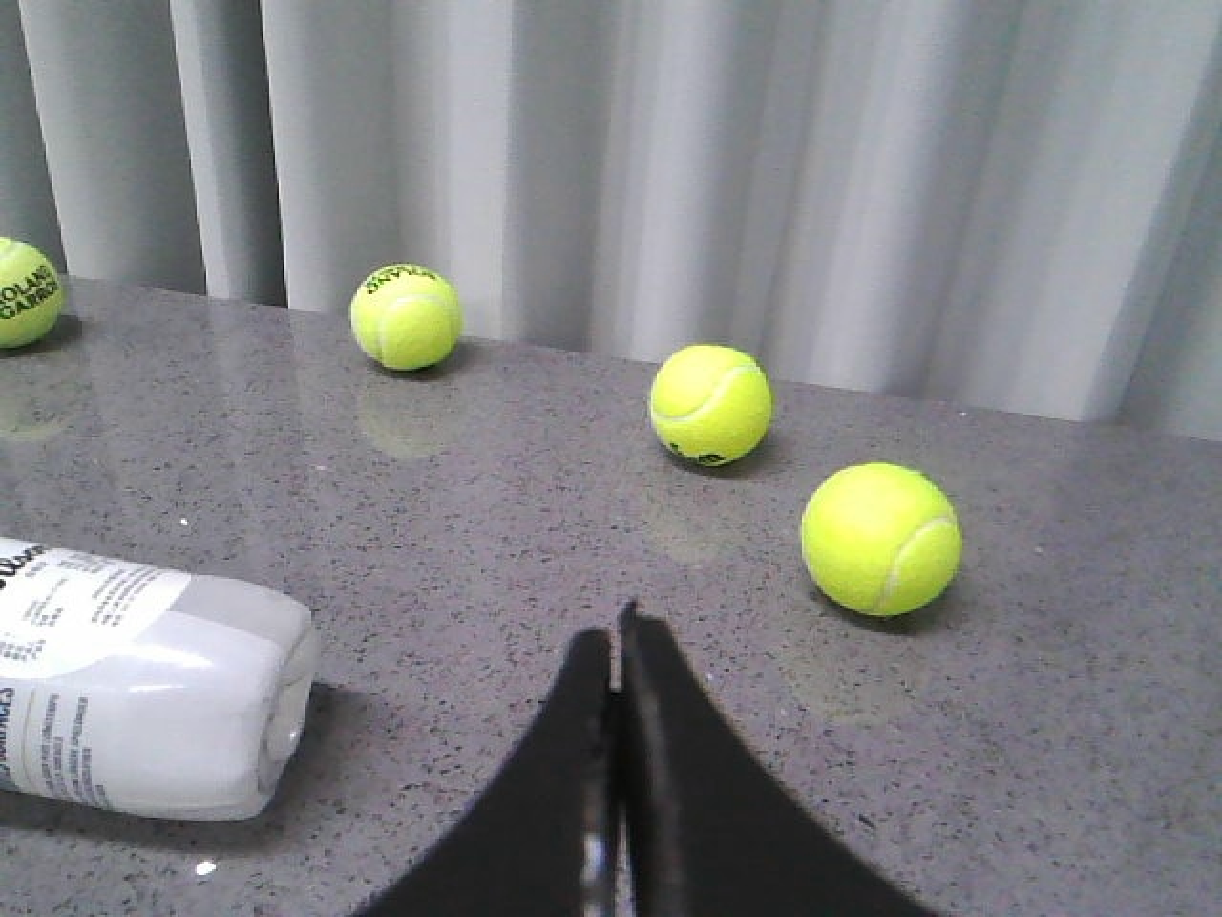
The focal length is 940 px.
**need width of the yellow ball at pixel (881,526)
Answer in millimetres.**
Roughly 65 millimetres.

